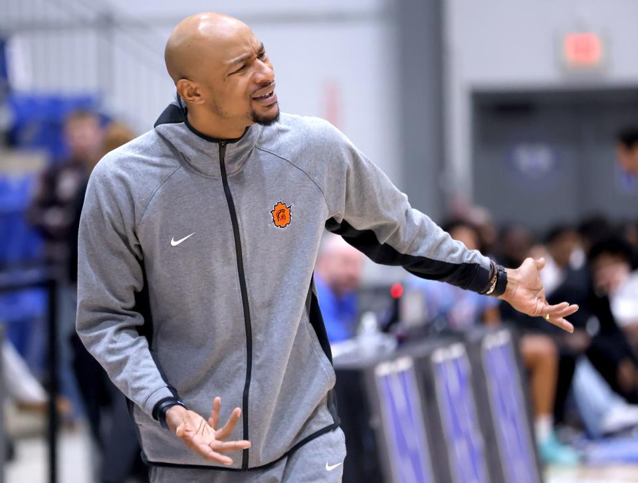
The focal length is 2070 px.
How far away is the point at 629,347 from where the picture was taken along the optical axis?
15.1 meters

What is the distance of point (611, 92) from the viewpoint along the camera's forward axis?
2470cm

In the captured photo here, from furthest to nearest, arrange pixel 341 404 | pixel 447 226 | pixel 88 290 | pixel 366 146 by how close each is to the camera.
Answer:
1. pixel 366 146
2. pixel 447 226
3. pixel 341 404
4. pixel 88 290

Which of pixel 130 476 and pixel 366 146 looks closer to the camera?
pixel 130 476

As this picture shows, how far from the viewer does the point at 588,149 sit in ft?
83.0

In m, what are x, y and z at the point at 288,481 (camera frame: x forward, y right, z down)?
(4.64, -0.07, 0.54)

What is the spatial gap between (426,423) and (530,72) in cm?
1547

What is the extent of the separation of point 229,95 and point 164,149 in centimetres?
22

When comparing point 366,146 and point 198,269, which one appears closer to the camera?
point 198,269

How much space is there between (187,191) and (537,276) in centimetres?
113

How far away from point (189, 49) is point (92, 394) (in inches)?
249

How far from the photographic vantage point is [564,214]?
25.2 m

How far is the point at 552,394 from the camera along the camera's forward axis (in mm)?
14977

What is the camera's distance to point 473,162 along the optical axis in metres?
25.1

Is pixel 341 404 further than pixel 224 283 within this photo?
Yes

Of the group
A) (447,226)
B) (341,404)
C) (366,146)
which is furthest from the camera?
(366,146)

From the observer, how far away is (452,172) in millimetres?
24281

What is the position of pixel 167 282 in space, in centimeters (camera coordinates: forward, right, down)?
(459, -34, 9)

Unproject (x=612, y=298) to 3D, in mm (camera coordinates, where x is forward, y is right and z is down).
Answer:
(15719, 2225, 433)

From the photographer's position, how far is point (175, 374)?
4.66 m

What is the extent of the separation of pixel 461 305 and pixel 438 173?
1227 cm

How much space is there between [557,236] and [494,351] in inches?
293

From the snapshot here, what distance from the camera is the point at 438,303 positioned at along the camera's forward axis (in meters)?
11.0
